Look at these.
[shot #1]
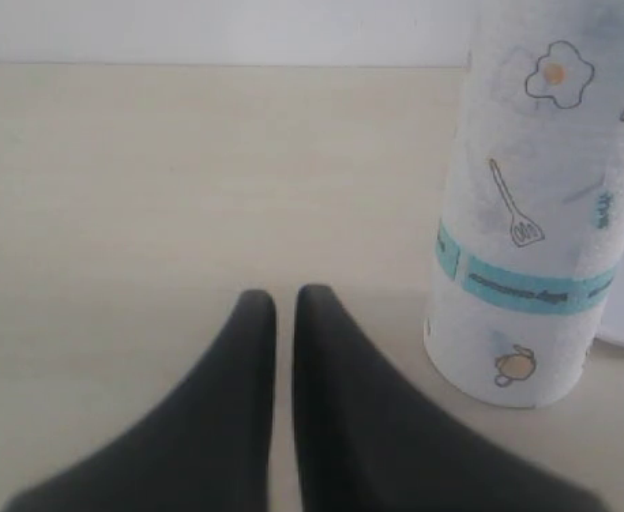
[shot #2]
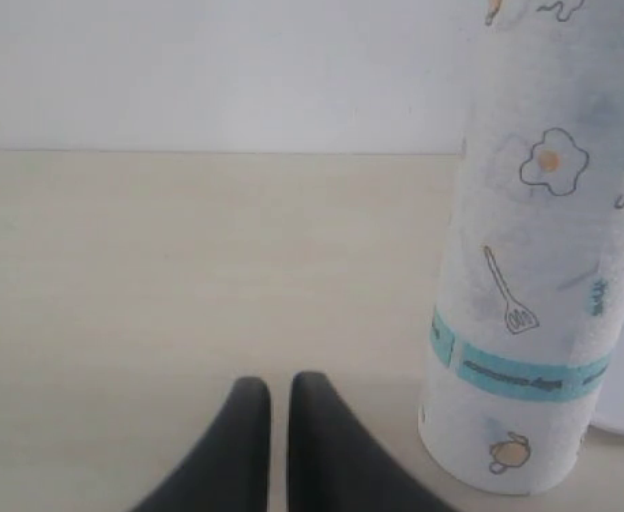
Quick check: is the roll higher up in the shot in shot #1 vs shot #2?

yes

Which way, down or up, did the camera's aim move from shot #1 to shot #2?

up

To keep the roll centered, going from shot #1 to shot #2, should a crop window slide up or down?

down

